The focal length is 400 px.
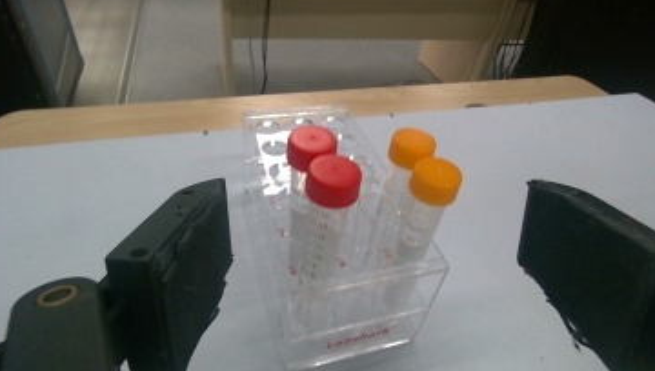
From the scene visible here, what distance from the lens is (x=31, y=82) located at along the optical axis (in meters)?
1.20

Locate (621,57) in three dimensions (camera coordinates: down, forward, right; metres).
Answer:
(-0.386, 1.173, 0.884)

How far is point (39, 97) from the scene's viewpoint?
1231mm

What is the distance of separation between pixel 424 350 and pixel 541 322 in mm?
86

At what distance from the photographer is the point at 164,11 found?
2.66 m

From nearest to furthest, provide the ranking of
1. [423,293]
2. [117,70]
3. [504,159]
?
[423,293] < [504,159] < [117,70]

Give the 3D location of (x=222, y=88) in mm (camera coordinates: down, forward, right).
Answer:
(-466, 1917, -500)

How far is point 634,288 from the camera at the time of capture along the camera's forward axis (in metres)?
0.07

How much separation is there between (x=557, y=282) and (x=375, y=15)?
63.93 inches

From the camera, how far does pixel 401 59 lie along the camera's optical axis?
2.38 m

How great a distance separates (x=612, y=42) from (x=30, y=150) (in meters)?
1.47

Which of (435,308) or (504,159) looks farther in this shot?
(504,159)

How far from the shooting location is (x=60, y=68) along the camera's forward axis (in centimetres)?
147.2

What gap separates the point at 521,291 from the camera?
0.27 meters

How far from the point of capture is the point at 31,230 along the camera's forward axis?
0.27 m

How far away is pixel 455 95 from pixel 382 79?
1.65 metres

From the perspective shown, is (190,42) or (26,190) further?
(190,42)
